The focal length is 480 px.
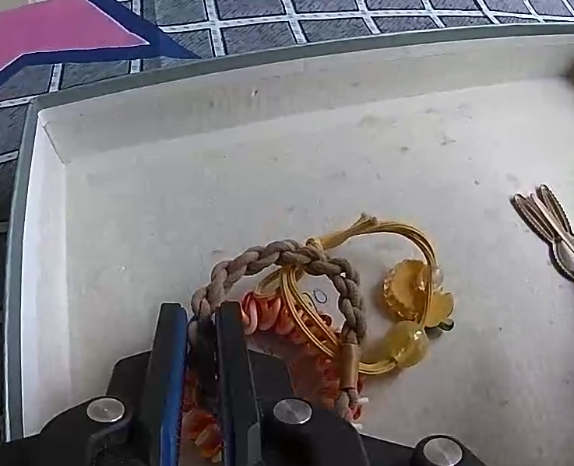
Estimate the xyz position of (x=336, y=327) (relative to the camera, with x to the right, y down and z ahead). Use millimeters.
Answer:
(15, 27, 137)

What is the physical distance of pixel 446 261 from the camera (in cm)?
16.0

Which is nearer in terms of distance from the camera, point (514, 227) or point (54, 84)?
point (514, 227)

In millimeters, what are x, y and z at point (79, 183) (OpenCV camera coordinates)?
(-80, -19, 173)

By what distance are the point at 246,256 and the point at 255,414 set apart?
0.057 meters

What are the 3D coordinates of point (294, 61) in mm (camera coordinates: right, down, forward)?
(4, -65, 175)

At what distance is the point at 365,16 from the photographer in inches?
9.78

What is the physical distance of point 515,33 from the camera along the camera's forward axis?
196mm

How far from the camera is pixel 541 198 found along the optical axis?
0.580 ft

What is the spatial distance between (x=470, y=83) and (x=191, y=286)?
158 millimetres

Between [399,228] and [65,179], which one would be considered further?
[65,179]

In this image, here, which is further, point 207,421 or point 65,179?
point 65,179

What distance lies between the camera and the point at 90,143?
0.172 meters

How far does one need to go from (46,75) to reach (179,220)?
12.6 cm

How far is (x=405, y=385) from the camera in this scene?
0.446 feet

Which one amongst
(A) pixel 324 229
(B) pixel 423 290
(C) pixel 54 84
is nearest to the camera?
(B) pixel 423 290

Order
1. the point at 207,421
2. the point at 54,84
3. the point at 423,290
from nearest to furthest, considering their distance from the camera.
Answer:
the point at 207,421 < the point at 423,290 < the point at 54,84

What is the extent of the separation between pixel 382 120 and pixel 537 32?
0.097m

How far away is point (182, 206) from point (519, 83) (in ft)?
0.581

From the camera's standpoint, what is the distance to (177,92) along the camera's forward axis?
0.554 ft

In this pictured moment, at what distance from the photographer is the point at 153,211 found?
0.167 meters

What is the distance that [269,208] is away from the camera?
0.170 metres

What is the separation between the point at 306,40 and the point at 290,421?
0.672 ft
